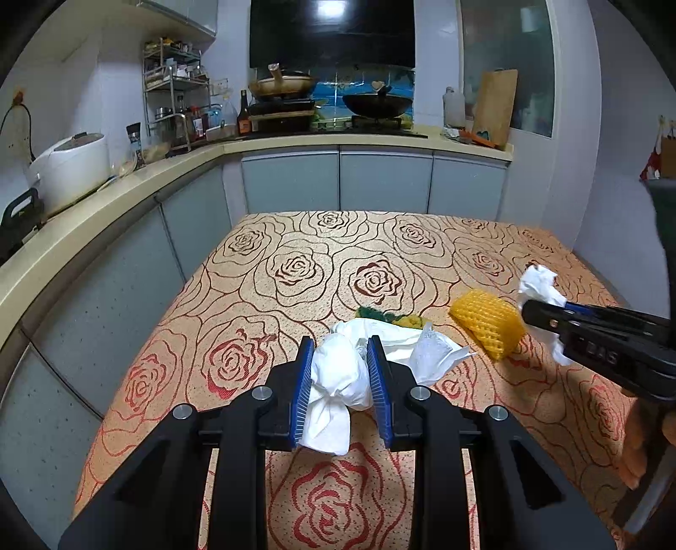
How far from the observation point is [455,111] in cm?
112.3

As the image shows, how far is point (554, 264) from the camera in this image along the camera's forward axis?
0.322 metres

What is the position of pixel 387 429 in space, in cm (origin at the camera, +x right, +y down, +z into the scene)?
(1.4, 4.1, 6.4)

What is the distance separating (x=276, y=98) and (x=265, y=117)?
132mm

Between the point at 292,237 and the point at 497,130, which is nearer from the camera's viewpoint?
the point at 292,237

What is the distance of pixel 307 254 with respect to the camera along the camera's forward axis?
0.341 meters

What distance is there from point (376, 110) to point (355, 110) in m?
0.097

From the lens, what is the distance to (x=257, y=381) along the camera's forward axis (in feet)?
0.613

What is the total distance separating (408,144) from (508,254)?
682 millimetres

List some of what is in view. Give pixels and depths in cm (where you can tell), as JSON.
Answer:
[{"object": "bench", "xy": [262, 271], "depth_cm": 31.1}, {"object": "countertop", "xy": [127, 182]}, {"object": "green-and-yellow scrubber", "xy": [393, 317]}, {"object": "crumpled white tissue wad", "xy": [338, 383], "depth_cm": 9.7}, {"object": "white rice cooker", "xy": [70, 171]}, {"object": "flat white tissue sheet", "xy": [431, 353], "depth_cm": 10.9}]

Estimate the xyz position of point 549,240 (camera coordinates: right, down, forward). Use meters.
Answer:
(0.430, -0.083, 0.396)

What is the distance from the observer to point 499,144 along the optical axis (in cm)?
86.0

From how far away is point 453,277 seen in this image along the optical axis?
295 mm

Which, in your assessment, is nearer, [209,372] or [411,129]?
[209,372]

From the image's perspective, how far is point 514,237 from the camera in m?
0.392

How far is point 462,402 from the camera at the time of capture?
166mm

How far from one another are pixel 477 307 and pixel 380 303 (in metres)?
0.099

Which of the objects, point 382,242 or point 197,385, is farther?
point 382,242
